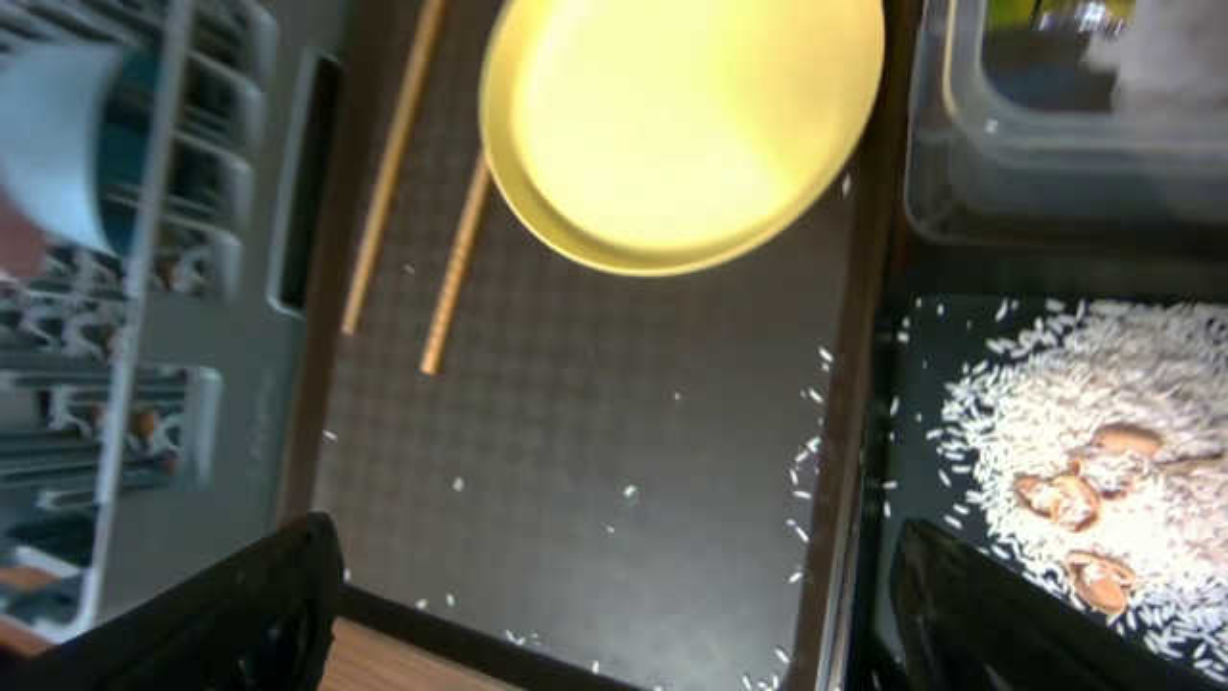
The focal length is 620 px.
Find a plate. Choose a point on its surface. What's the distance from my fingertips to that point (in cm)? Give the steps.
Where the fingertips would meet: at (606, 571), depth ≈ 9.5 cm
Plate: at (676, 114), depth ≈ 29.2 cm
Ahead = object depth − fingertip depth = 29.2 − 9.5 = 19.7 cm
Right of the fingertips ≈ 3.2 cm
Down from the fingertips ≈ -14.2 cm
Total distance = √(ahead² + right² + down²) = √(19.7² + 3.2² + (-14.2)²) = 24.5 cm
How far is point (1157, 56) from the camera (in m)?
0.199
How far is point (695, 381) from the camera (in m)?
0.281
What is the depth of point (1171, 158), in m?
0.162
